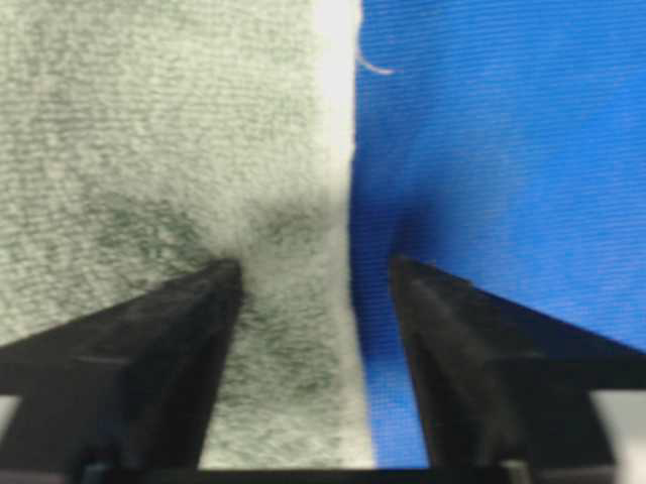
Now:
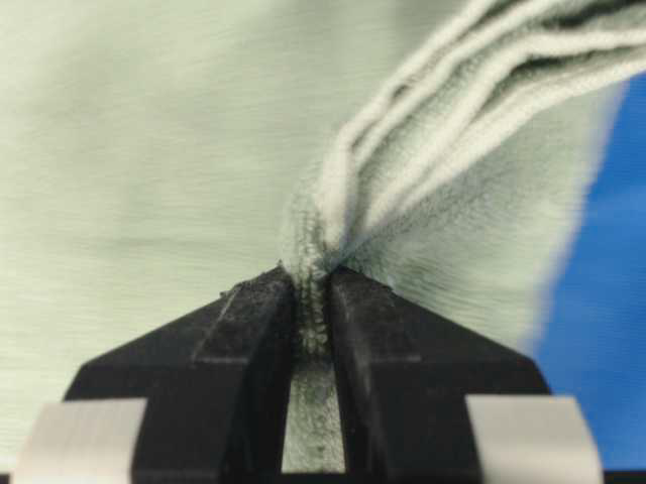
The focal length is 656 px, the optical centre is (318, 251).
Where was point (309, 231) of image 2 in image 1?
moved
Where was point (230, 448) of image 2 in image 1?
on the gripper
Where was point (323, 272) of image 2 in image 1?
moved
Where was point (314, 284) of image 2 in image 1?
moved
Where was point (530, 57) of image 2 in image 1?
out of view
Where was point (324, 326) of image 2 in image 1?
moved
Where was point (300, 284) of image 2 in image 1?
moved
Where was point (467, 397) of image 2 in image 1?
on the gripper
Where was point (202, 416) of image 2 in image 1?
on the gripper
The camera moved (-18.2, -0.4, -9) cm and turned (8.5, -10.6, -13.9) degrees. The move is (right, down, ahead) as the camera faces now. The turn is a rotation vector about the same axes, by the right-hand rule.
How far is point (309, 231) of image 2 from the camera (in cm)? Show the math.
In image 1: it moved, so can't triangulate
Estimated depth ≈ 14.6 cm
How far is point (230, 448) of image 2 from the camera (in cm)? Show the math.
In image 1: it moves with the camera, so can't triangulate
Estimated depth ≈ 8.0 cm
